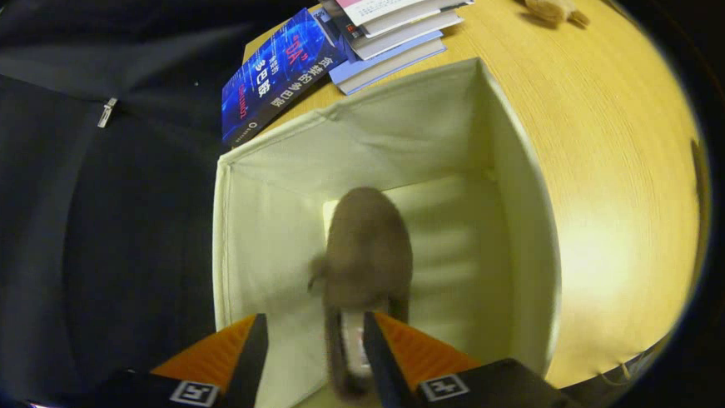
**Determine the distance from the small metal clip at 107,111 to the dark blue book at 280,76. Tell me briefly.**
Roughly 0.678 metres.

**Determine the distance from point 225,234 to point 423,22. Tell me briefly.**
Roughly 0.347 metres.

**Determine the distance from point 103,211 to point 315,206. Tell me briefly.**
Roughly 0.677 metres.

